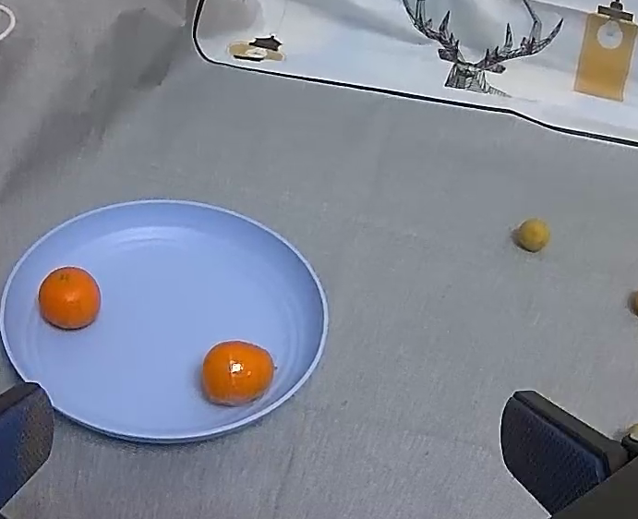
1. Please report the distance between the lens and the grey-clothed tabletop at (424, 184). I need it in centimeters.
59.4 centimetres.
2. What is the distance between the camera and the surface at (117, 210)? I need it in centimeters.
46.9 centimetres.
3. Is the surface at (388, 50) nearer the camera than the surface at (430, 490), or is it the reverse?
The surface at (430, 490).
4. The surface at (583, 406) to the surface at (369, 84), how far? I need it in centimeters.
42.2 centimetres.
